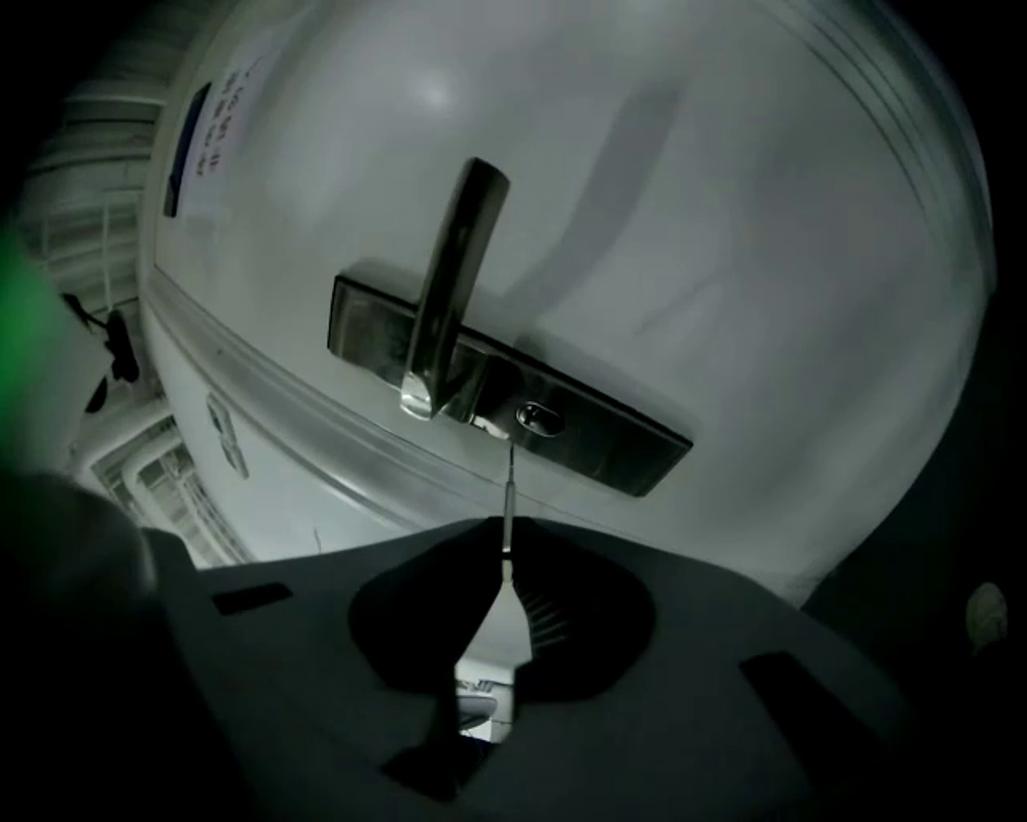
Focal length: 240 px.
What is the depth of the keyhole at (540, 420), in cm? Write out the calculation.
Physical span ≈ 3.7 cm
Opposite edges: (519, 409), (562, 431)
Apparent span = √((562 − 519)² + (431 − 409)²) = 48 px
Depth = focal length × physical span ÷ apparent span = 240 × 3.7 ÷ 48 = 18.5 cm
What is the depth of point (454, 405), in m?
0.187
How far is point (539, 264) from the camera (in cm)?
14.4
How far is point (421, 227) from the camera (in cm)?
14.4
